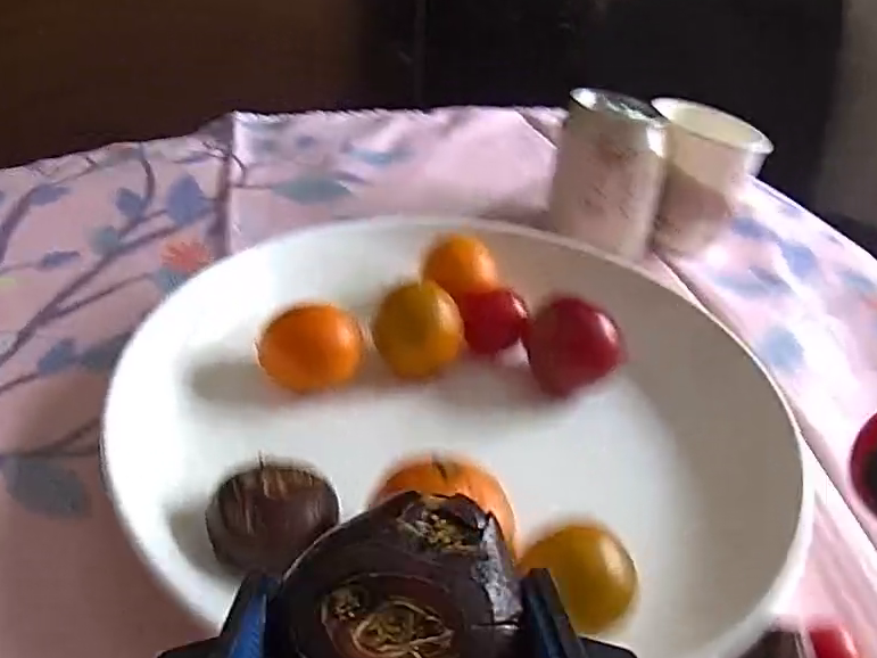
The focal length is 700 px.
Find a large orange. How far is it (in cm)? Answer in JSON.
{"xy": [433, 470], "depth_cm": 19.7}
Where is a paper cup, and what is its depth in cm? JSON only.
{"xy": [718, 151], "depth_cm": 34.8}
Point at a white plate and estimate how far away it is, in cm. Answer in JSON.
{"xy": [686, 450], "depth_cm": 26.5}
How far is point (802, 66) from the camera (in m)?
1.131
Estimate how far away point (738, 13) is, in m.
1.036
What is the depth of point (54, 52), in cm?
83.6
